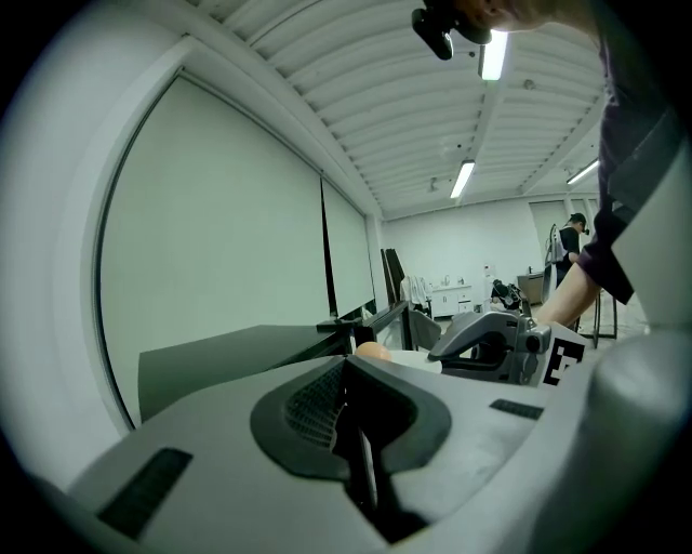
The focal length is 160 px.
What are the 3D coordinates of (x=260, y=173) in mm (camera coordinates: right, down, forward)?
(-630, -763, 1014)

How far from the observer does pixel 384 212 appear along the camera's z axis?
13.427 feet

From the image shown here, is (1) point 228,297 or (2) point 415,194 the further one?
(2) point 415,194

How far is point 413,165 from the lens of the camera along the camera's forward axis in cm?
226.7

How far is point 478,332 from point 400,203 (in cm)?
421.0

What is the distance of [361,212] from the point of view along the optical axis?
10.716 ft

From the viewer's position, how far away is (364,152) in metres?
1.94

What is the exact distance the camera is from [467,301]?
3203 millimetres

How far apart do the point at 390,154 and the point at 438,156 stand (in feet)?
2.67

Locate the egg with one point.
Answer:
(373, 350)

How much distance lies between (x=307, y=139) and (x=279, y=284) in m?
1.43

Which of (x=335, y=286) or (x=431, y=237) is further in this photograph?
(x=431, y=237)

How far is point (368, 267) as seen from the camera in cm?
318.5

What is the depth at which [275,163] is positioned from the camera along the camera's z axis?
1.16 m

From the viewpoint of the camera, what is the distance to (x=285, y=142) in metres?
1.25

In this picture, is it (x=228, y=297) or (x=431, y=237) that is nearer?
(x=228, y=297)

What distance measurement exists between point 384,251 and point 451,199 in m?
2.27

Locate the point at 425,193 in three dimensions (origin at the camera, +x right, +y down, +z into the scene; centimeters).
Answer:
(181.6, -189.1, 325.1)
